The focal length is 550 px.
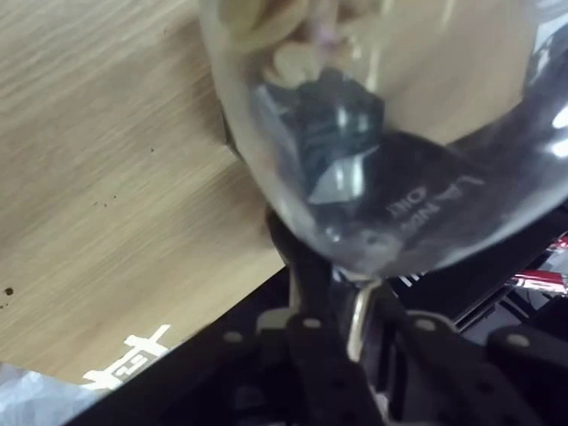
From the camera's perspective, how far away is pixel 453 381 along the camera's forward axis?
3.93 inches

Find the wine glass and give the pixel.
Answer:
[407,157]

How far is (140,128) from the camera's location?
298mm

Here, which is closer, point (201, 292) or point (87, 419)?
point (87, 419)

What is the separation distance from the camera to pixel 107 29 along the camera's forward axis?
243 millimetres

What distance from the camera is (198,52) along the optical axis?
0.29m

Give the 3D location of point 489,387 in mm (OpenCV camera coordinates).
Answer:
(36, 31, 99)

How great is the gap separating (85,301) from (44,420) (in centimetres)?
32.2

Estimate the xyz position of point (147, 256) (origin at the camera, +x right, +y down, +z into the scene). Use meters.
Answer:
(-0.099, 0.032, 0.392)

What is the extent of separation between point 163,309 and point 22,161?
9.21 inches

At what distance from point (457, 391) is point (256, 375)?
0.136 feet

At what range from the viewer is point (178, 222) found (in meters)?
0.39

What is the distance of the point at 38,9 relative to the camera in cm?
21.5

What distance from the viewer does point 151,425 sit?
8.9 centimetres

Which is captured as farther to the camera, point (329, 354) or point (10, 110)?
point (10, 110)

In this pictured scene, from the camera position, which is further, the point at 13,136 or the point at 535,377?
the point at 13,136

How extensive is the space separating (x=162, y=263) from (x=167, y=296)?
0.05 metres

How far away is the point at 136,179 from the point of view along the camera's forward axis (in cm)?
32.5
